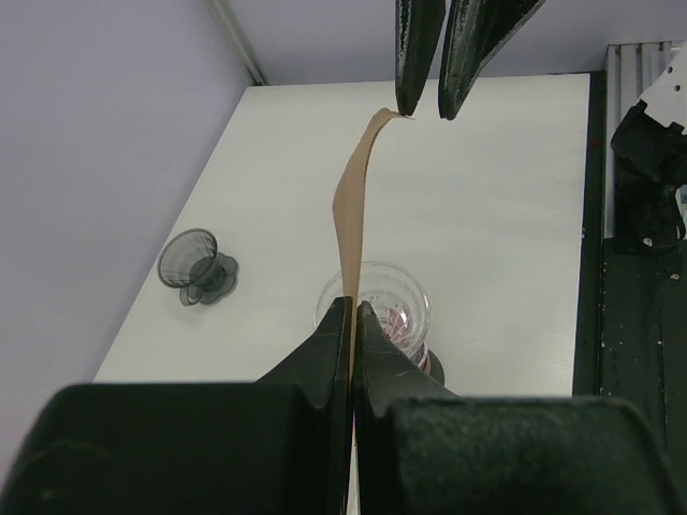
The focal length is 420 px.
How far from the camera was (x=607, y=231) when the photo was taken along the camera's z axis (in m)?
0.56

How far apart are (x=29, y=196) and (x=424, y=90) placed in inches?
26.51

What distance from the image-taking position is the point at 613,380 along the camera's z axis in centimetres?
47.7

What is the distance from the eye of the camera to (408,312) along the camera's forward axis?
397mm

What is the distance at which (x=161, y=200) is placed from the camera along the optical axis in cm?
79.0

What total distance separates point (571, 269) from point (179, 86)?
29.61 inches

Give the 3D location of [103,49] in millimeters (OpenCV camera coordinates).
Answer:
(-388, -329, 655)

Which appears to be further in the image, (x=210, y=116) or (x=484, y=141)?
(x=210, y=116)

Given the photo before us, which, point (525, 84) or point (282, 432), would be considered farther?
point (525, 84)

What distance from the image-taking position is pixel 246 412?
3.3 cm

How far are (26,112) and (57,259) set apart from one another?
0.685 feet

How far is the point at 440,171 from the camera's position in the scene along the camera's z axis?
697 mm

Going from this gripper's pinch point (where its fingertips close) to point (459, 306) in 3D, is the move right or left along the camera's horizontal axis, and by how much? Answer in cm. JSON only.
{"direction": "right", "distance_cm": 15.1}

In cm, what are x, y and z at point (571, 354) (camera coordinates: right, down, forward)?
(27.0, 11.7, 50.6)

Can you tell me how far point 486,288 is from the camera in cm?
57.7

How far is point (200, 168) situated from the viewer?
873 millimetres

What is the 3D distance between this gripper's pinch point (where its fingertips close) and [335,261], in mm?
519

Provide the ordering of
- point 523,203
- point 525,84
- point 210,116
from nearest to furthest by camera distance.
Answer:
point 523,203
point 525,84
point 210,116

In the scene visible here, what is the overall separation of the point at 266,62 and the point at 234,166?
0.964 ft

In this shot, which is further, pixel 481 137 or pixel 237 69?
pixel 237 69

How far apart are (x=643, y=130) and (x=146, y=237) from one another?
77.3cm

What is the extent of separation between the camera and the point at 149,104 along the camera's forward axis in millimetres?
743

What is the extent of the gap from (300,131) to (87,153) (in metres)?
0.38

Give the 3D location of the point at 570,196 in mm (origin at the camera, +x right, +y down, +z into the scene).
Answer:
(323, -89, 607)

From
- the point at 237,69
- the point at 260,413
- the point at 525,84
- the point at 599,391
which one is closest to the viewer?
the point at 260,413

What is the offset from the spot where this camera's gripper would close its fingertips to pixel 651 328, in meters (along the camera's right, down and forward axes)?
(0.356, 0.065, 0.341)

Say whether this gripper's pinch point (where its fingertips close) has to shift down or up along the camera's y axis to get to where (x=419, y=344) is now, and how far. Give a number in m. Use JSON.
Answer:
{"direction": "down", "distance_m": 0.056}
